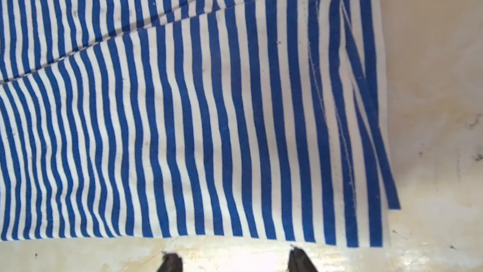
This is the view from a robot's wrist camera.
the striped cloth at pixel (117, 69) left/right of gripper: left
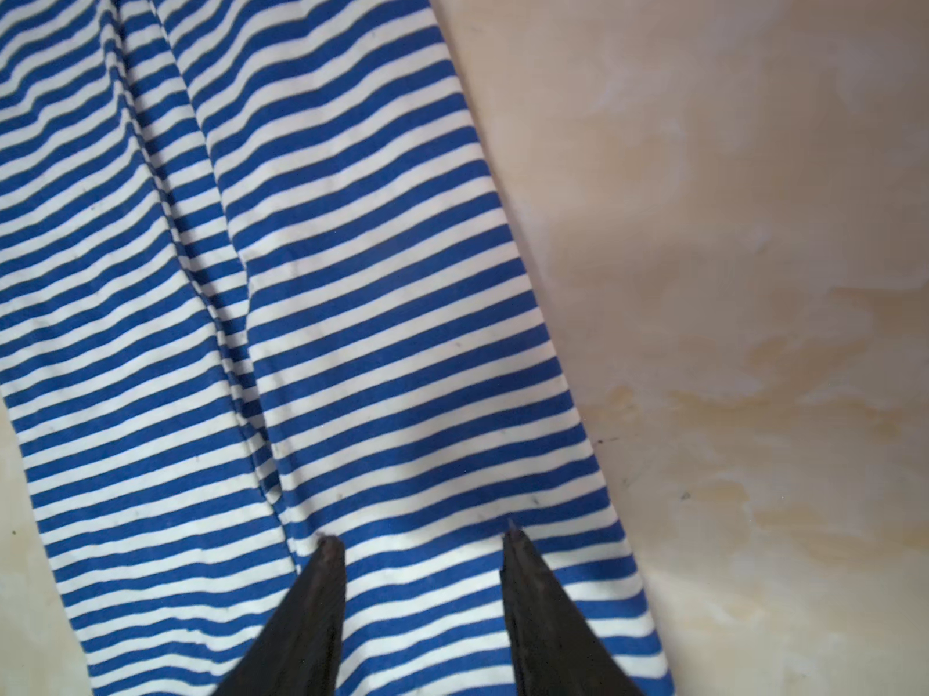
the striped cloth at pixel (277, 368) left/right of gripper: left
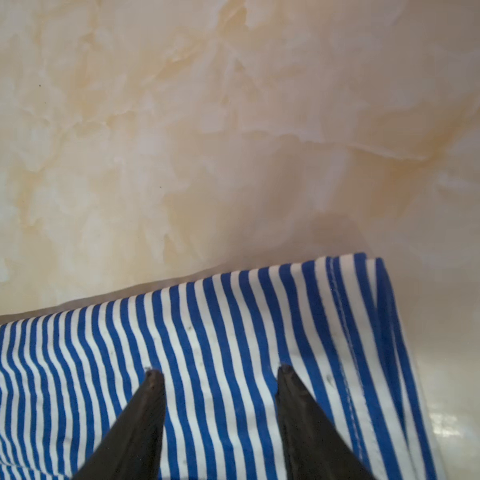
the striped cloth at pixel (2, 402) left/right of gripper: left
